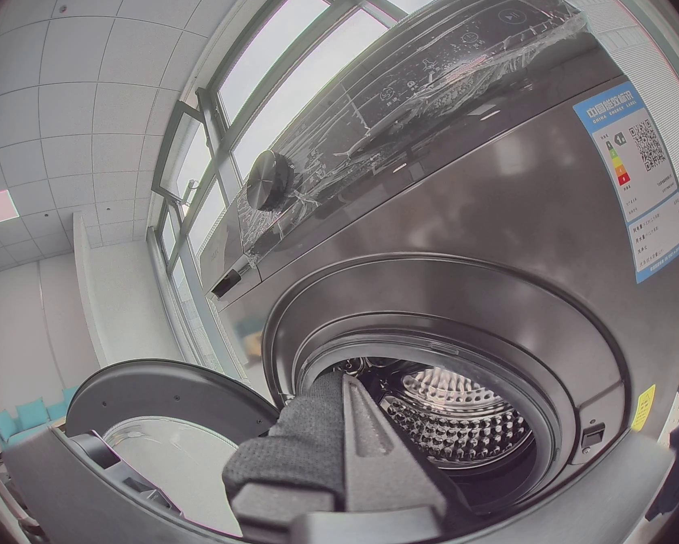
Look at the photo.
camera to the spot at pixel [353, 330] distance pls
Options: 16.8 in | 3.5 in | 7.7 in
7.7 in

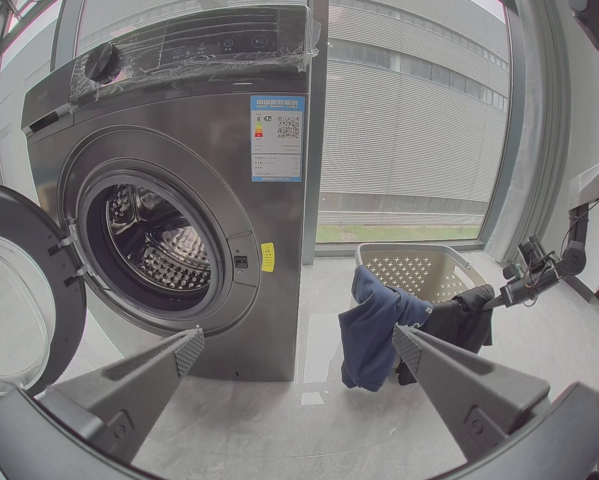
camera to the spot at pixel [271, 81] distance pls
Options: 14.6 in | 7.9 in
7.9 in

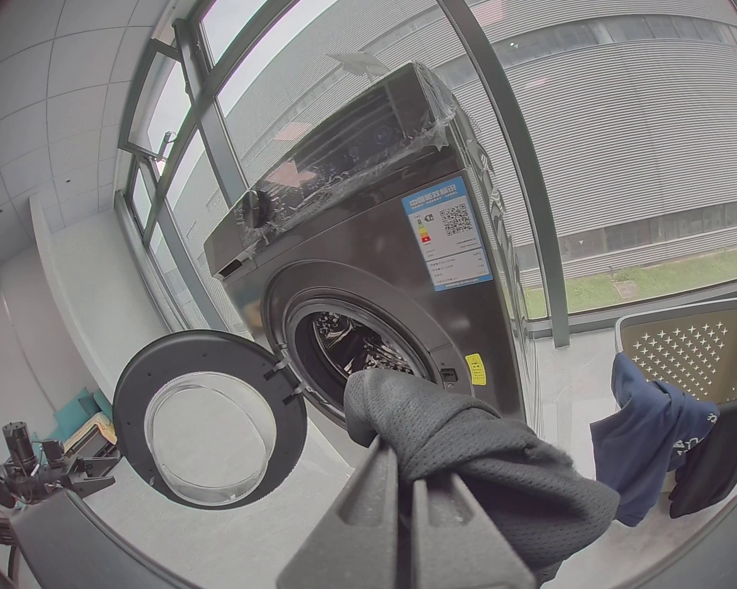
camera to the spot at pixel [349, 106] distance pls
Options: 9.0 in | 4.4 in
9.0 in

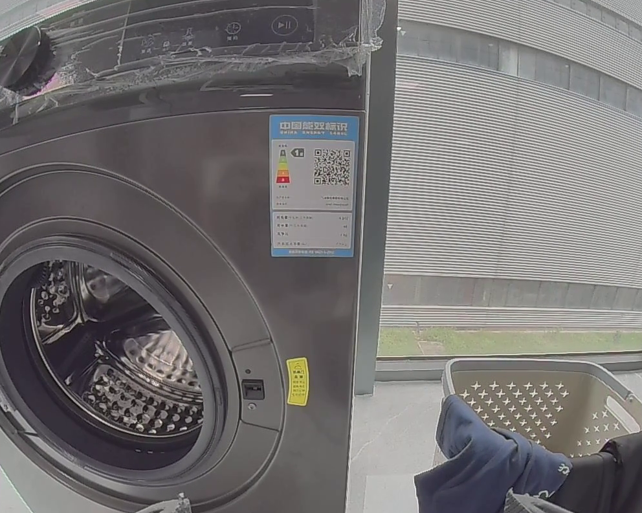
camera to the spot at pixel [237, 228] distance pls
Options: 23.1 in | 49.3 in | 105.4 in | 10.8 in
10.8 in

